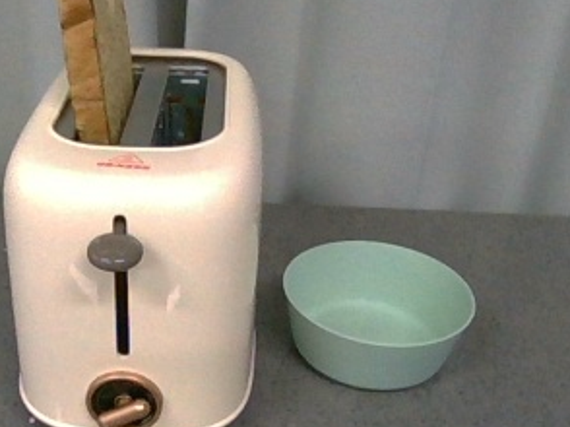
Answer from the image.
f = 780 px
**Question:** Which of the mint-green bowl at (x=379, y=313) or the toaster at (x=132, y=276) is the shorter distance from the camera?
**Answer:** the toaster

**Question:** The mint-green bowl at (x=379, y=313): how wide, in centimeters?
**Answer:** ~11.3 centimeters

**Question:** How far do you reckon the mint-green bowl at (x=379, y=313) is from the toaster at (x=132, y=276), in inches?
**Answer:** ~9.5 inches

